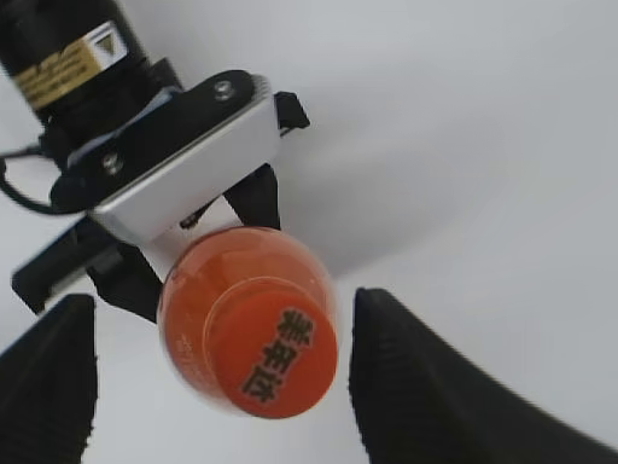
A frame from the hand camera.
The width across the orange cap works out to 2.8 centimetres.
